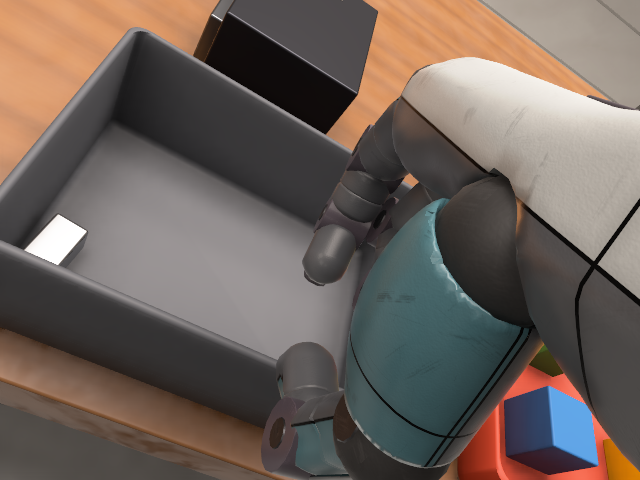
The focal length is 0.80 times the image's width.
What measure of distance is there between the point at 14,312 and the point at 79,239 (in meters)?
0.060

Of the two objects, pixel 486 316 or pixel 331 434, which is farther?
pixel 331 434

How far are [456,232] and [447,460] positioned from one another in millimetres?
55

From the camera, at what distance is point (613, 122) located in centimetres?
8.3

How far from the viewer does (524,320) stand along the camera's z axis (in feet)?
0.314

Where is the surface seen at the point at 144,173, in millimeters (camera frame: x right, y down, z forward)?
(-131, -50, 387)

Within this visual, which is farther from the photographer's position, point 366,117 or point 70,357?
point 366,117

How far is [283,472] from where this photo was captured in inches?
6.06

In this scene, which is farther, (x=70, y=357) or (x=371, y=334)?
(x=70, y=357)

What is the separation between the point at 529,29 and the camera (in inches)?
92.62

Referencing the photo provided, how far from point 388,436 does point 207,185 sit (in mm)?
327

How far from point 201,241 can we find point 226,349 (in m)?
0.144

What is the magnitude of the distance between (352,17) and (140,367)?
32.5cm

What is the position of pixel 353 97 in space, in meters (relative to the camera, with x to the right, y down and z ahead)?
(0.025, -0.107, 0.391)

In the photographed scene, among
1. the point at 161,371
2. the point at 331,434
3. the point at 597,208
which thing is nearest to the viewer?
the point at 597,208

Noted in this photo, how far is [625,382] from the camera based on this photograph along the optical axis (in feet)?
0.232

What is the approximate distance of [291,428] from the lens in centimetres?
15.5

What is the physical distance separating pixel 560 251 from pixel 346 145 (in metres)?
0.461

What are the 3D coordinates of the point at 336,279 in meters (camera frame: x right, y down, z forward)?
(0.007, 0.016, 0.214)

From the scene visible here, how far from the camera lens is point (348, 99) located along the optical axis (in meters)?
0.393

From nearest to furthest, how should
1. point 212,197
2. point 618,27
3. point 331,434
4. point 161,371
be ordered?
1. point 331,434
2. point 161,371
3. point 212,197
4. point 618,27

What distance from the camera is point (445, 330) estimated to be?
0.319ft

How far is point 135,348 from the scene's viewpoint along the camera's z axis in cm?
27.7
